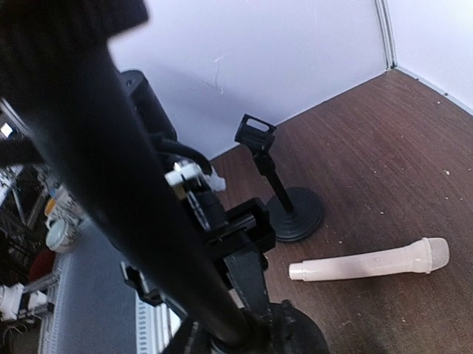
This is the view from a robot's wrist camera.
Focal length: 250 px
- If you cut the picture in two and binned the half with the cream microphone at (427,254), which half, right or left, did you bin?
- Right
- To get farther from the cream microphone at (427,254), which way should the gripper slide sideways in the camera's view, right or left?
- Left
